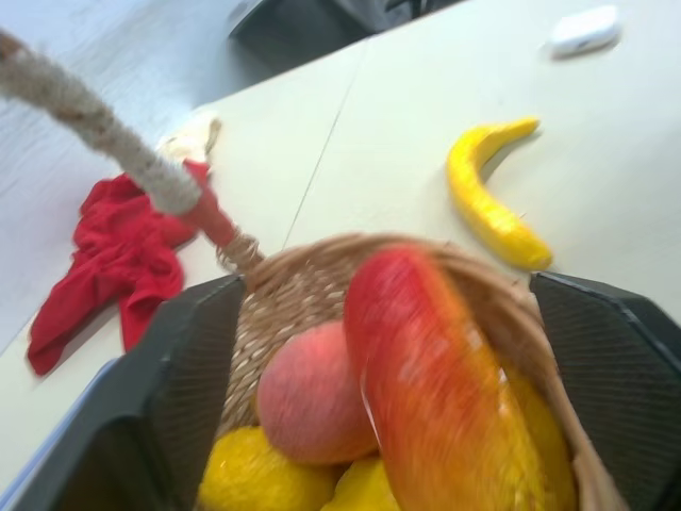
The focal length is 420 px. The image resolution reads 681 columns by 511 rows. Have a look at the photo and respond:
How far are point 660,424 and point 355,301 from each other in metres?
0.120

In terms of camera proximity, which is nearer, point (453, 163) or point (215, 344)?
point (215, 344)

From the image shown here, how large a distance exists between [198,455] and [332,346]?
0.434 feet

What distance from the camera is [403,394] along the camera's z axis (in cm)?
13.6

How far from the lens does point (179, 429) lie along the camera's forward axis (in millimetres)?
66

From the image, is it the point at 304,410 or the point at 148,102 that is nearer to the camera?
the point at 304,410

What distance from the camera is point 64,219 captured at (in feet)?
2.078

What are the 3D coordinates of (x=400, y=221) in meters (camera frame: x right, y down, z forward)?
(0.051, -0.029, 0.355)

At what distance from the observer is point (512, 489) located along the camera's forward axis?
0.110 metres

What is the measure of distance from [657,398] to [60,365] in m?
0.599

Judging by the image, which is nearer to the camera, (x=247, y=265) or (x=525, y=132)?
(x=247, y=265)

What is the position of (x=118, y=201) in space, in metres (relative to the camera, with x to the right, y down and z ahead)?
(-0.331, -0.082, 0.620)

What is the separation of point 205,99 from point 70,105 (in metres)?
0.786

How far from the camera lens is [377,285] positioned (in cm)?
16.6

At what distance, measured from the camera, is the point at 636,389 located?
6.6cm

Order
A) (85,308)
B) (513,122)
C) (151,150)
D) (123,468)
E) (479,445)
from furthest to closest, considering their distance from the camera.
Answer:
(85,308) > (513,122) > (151,150) > (479,445) > (123,468)

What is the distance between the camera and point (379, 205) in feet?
1.263

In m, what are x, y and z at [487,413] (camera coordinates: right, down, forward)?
(0.044, 0.046, 0.123)

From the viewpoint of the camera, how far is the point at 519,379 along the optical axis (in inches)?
5.95

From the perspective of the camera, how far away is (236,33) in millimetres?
927

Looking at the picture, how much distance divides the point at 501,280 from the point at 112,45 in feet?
2.727

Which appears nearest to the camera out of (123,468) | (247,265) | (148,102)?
(123,468)

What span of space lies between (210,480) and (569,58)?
18.15 inches
